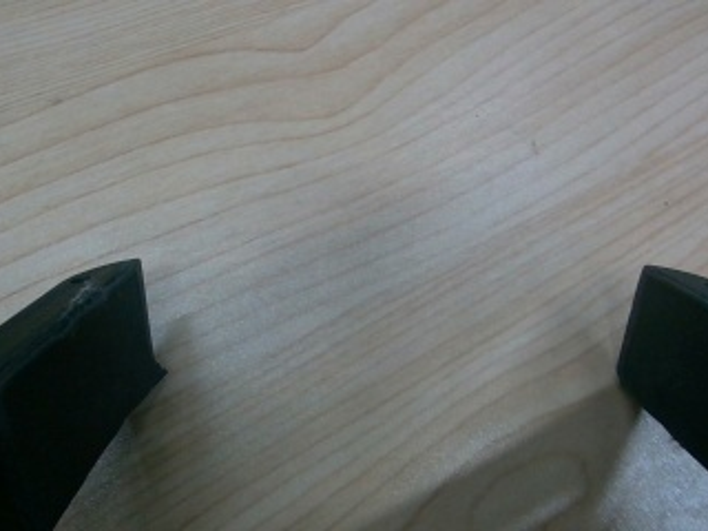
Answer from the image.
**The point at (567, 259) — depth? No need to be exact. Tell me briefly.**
I'd say 108 millimeters.

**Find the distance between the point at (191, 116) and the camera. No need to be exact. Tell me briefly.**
121 millimeters from the camera.

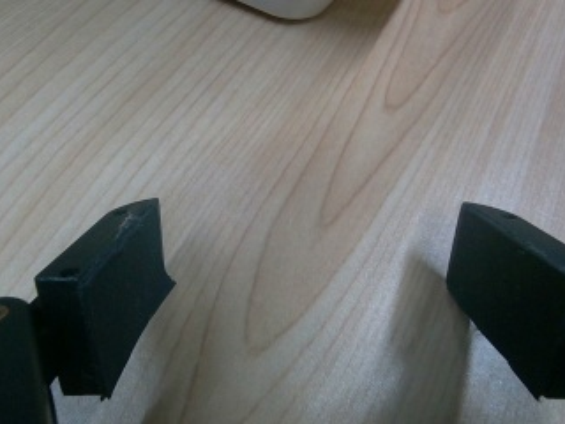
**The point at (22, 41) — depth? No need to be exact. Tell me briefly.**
I'd say 141 millimeters.

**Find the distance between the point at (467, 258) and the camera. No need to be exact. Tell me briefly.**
85 millimeters from the camera.

